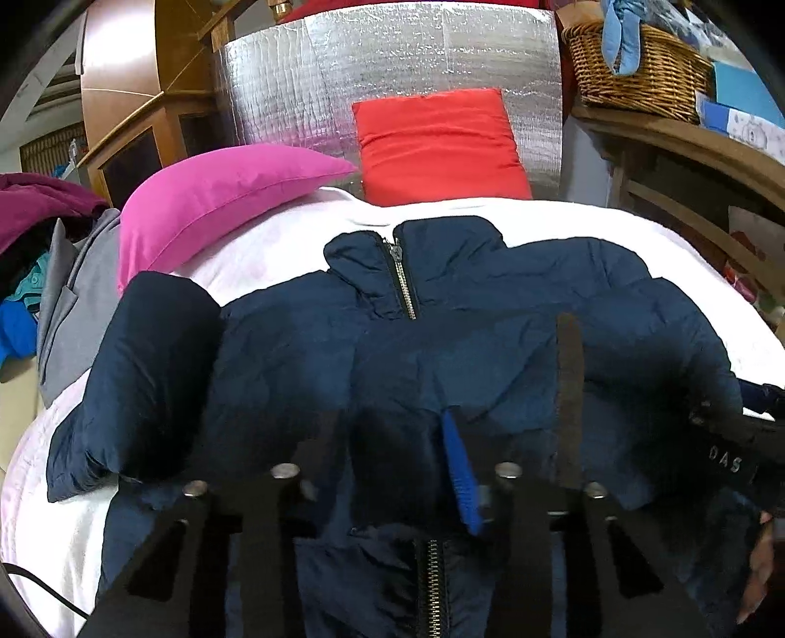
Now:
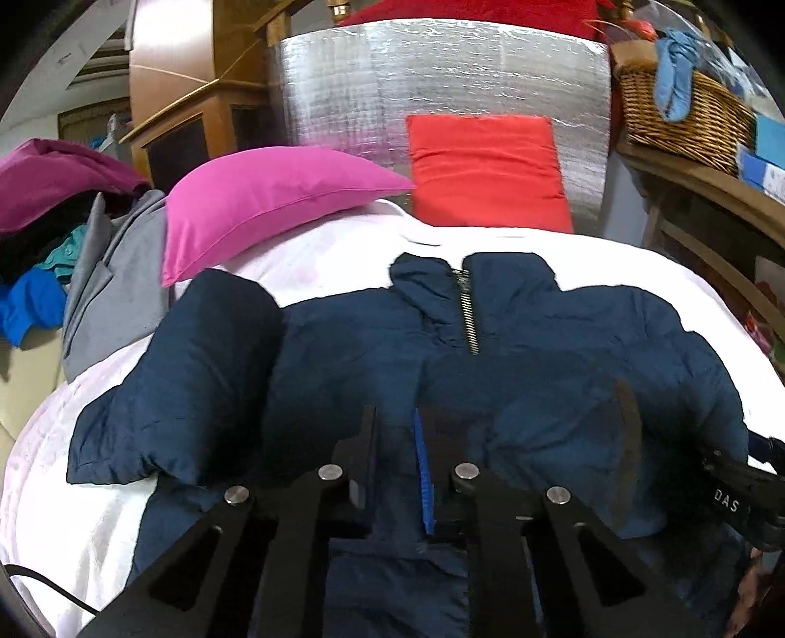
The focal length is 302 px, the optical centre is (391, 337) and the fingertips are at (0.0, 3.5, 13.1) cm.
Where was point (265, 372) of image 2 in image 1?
[202, 367]
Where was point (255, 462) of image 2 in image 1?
[198, 457]
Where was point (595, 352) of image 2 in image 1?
[551, 308]
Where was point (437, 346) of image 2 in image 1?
[374, 321]
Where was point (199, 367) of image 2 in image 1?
[126, 363]
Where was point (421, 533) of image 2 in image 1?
[359, 521]
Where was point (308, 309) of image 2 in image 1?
[248, 302]
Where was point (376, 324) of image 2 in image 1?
[312, 307]
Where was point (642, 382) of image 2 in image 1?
[608, 336]
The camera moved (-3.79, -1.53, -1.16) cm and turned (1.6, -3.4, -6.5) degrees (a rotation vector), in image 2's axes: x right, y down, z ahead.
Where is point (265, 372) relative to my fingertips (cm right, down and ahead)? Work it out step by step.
In image 1: (202, 367)
Lens distortion: too large to triangulate
Estimated depth ≈ 21.6 cm
Right of the camera ≈ -9.7 cm
Down from the camera ≈ 2.7 cm
Offset = (right, down, depth) - fingertips = (-9.7, 2.7, 21.6) - (0.0, 3.5, 13.1) = (-9.7, -0.8, 8.5) cm
Between the fingers? no
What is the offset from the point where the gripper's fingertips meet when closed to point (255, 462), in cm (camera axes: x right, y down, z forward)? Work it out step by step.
In image 1: (198, 457)
Lens distortion: too large to triangulate
Estimated depth ≈ 18.5 cm
Right of the camera ≈ -9.7 cm
Down from the camera ≈ 8.8 cm
Offset = (right, down, depth) - fingertips = (-9.7, 8.8, 18.5) - (0.0, 3.5, 13.1) = (-9.7, 5.3, 5.4) cm
Between the fingers? no
